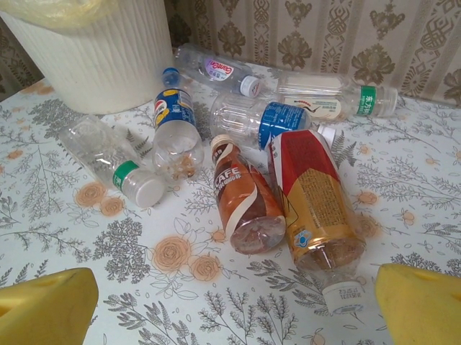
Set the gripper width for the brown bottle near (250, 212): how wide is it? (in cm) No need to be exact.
5cm, roughly.
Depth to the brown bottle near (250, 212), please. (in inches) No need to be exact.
10in, roughly.
